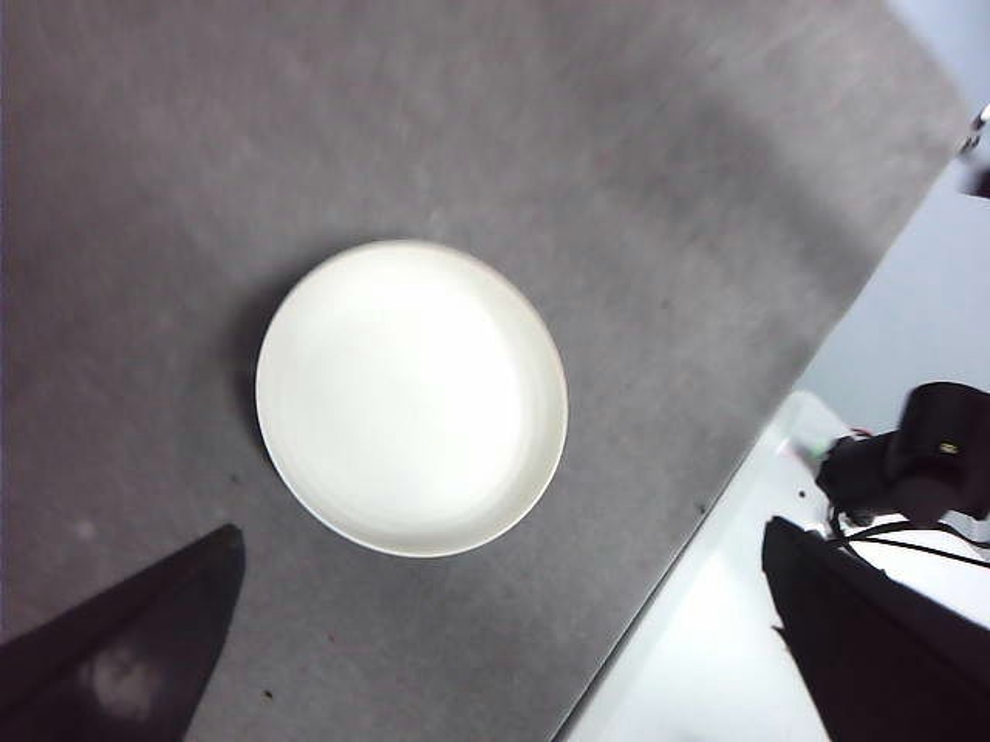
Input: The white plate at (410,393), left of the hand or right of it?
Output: left
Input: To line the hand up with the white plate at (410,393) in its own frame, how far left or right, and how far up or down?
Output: left by 2.6 in and down by 4.2 in
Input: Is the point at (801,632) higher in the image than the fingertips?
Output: no
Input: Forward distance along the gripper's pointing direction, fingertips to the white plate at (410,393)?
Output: 13.0 in
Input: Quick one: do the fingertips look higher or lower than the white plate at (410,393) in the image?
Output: lower
